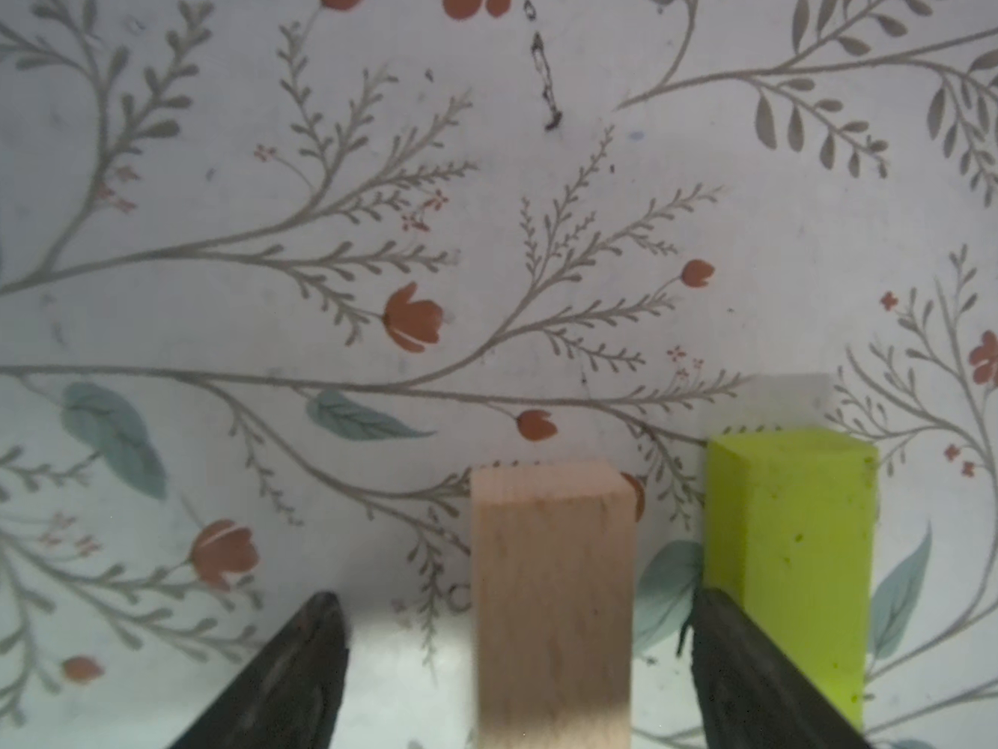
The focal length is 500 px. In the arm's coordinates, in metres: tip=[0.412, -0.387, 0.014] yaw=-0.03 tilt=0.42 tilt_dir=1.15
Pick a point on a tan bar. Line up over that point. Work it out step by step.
Tan bar: at (552, 515)
Where the gripper would land: (520, 623)
Error right in the image ≈ 0.005 m
Error up in the image ≈ 0.021 m
Image right, in the arm's axes = (cos(yaw), sin(yaw)) = (cos(-0.03), sin(-0.03)) = (1.000, -0.030)
Image up, in the arm's axes = (-sin(yaw), cos(yaw)) = (0.030, 1.000)
Move = error right · image right + error up · image up = 0.005 · (1.000, -0.030) + 0.021 · (0.030, 1.000) = (0.006, 0.021) m
Goal = tip + move = (0.412, -0.387) + (0.006, 0.021) = (0.418, -0.366) m
Distance to move = √(0.006² + 0.021²) = 0.022 m
Lined up before moving (within 0.02 m)? 0.022 ≥ 0.02, so no
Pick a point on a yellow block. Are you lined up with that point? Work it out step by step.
Yellow block: at (787, 484)
Where the gripper would land: (520, 623)
Error right in the image ≈ 0.051 m
Error up in the image ≈ 0.024 m
Image right, in the arm's axes = (cos(yaw), sin(yaw)) = (cos(-0.03), sin(-0.03)) = (1.000, -0.030)
Image up, in the arm's axes = (-sin(yaw), cos(yaw)) = (0.030, 1.000)
Move = error right · image right + error up · image up = 0.051 · (1.000, -0.030) + 0.024 · (0.030, 1.000) = (0.052, 0.022) m
Goal = tip + move = (0.412, -0.387) + (0.052, 0.022) = (0.464, -0.365) m
Distance to move = √(0.052² + 0.022²) = 0.056 m
Lined up (within 0.02 m)? 0.056 ≥ 0.02, so no
